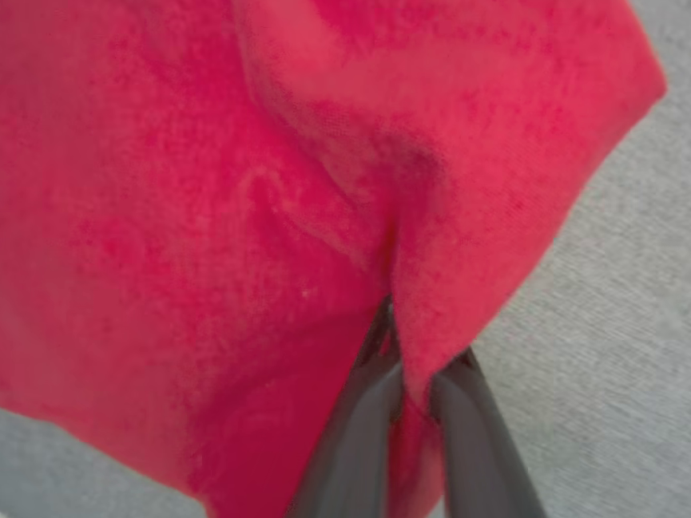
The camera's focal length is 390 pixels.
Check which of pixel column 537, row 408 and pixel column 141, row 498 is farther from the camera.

Pixel column 141, row 498

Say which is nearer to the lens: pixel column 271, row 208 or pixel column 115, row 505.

Pixel column 271, row 208

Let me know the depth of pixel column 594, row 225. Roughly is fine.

5 inches

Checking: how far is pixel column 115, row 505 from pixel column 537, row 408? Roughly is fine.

6 inches

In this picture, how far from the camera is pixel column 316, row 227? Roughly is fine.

5 inches

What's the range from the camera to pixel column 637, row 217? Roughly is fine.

5 inches

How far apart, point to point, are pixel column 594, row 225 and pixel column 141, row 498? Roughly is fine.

7 inches

